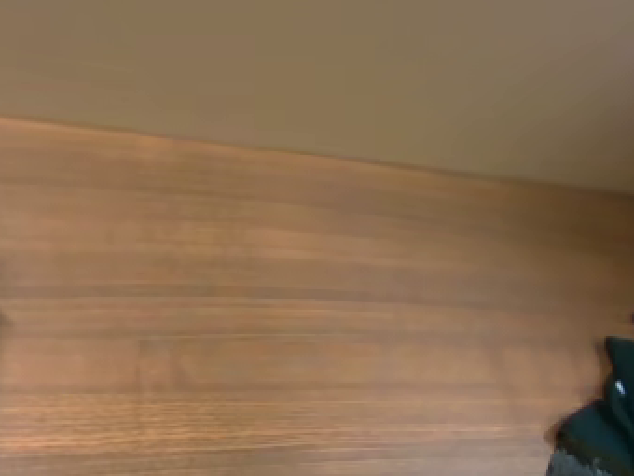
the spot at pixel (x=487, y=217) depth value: 81.6 centimeters
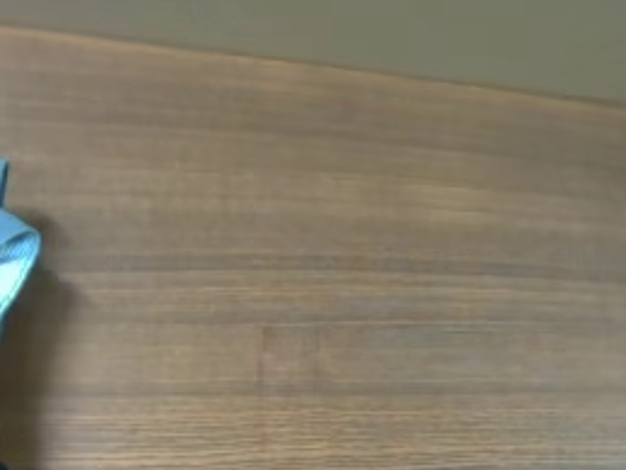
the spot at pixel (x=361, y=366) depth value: 52.8 centimeters
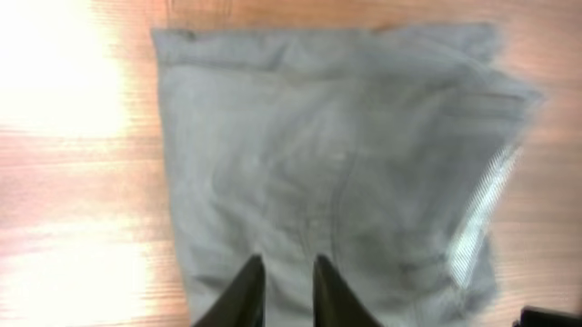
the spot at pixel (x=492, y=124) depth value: 25.5 centimeters
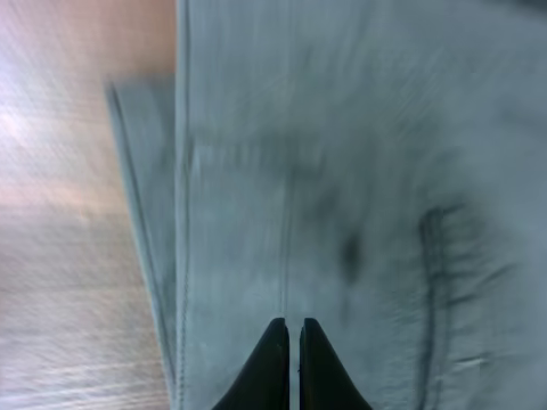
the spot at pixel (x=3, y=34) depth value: 12.9 centimeters
